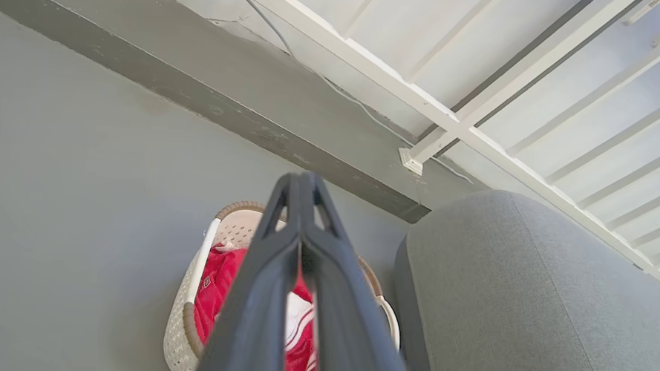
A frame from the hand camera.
camera to pixel (470, 237) distance pls
(A) 181.7 cm (B) 109.1 cm (C) 65.6 cm (D) 302.4 cm
C

camera to the basket at (180, 347) distance pls
(A) 39.9 cm (B) 73.5 cm
A

camera to pixel (422, 136) distance pls
(A) 400.1 cm (B) 219.7 cm (C) 120.6 cm
C

camera to pixel (186, 267) distance pls
(A) 24.2 cm (B) 54.2 cm (C) 36.2 cm
B

